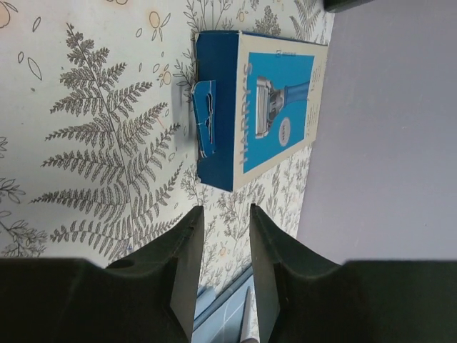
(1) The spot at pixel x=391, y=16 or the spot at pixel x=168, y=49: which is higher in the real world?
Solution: spot at pixel x=391, y=16
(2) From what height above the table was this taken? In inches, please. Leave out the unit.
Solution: 5.6
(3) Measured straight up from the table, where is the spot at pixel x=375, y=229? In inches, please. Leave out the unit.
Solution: 4.8
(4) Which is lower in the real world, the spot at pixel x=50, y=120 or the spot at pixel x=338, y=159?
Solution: spot at pixel x=50, y=120
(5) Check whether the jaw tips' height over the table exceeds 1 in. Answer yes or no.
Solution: Yes.
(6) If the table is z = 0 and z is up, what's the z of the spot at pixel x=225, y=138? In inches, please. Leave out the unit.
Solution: 1.1
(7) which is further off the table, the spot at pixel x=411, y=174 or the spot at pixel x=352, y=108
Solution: spot at pixel x=411, y=174
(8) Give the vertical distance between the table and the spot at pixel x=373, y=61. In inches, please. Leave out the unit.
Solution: 2.6
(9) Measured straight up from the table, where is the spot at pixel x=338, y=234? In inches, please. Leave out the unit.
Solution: 2.7
